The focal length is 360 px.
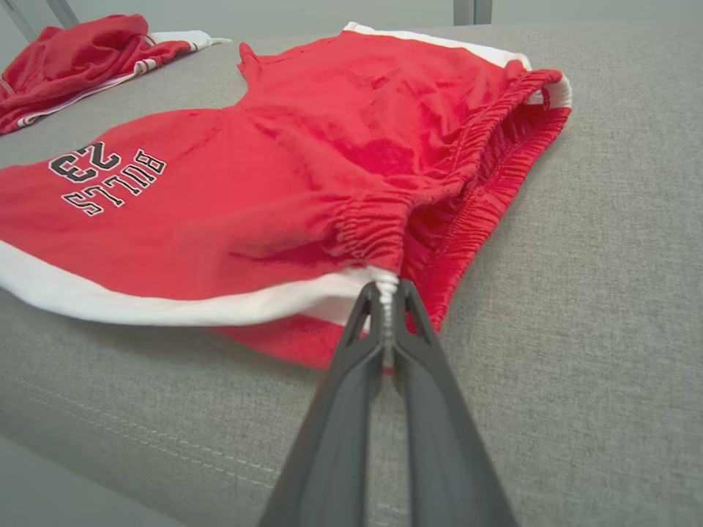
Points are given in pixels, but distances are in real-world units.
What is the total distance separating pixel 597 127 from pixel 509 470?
191 millimetres

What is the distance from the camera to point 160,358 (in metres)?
0.183

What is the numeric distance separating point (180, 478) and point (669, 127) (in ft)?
1.028

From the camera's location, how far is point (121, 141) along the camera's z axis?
24.8 cm

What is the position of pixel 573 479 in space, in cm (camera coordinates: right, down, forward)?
(7.5, 7.3, 11.6)

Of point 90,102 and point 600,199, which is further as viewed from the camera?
point 90,102

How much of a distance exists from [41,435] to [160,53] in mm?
419

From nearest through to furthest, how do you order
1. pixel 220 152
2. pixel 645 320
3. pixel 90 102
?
pixel 645 320
pixel 220 152
pixel 90 102

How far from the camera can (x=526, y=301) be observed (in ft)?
0.484

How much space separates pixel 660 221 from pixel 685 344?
0.197 feet

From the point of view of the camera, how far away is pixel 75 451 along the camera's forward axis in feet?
0.629

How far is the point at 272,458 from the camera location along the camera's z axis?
0.152 m

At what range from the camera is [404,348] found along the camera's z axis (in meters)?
0.076

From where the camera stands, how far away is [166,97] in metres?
0.348

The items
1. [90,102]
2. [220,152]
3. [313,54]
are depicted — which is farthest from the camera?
[90,102]

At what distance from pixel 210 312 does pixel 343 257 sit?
5.8 centimetres

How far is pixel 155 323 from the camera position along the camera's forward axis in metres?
0.149

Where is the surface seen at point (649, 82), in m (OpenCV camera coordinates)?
(0.197, -0.120, 0.221)

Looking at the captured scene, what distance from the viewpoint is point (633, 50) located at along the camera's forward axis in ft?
0.835

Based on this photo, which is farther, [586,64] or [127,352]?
[586,64]

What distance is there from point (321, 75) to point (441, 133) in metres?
0.147

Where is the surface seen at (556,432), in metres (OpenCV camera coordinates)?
(0.073, 0.060, 0.123)
